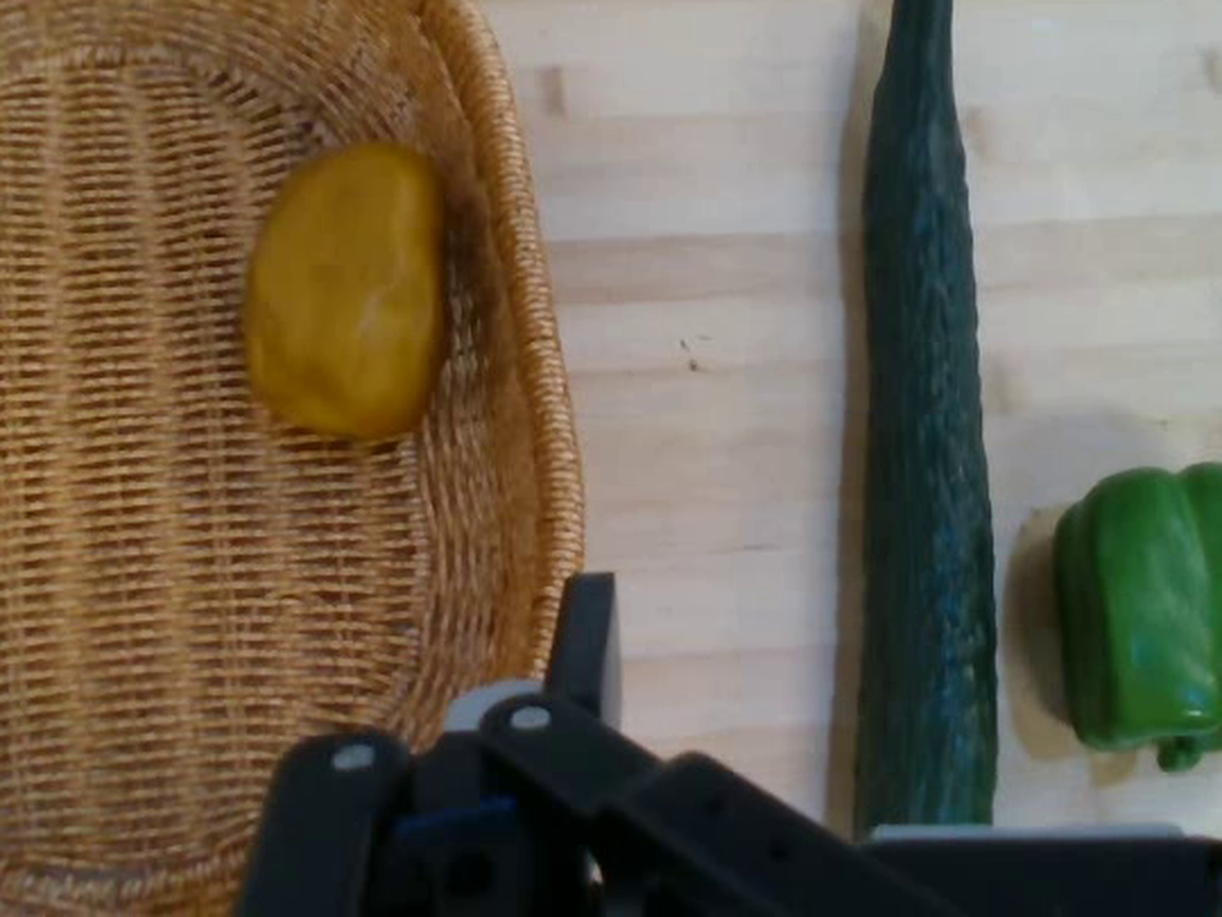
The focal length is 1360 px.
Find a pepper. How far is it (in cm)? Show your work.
Pixel: (1159, 601)
Endpoints: (1173, 471), (1202, 755)
Span in the image = sqrt((1202 - 1173)**2 + (755 - 471)**2) = 285 px
Physical span ~ 8.4 cm
Distance = focal length * physical span / span in the image = 1360 * 8.4 / 285 = 40.1 cm
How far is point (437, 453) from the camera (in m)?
0.43
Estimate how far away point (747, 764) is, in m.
0.42
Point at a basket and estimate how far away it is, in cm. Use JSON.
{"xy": [121, 626], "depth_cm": 40.9}
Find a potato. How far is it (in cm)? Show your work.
Pixel: (349, 288)
Endpoints: (346, 148), (346, 438)
Span in the image = 438 - 148 = 290 px
Physical span ~ 8.7 cm
Distance = focal length * physical span / span in the image = 1360 * 8.7 / 290 = 40.8 cm
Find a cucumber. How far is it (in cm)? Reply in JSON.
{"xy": [926, 397], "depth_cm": 43.0}
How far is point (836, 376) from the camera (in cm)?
46.4
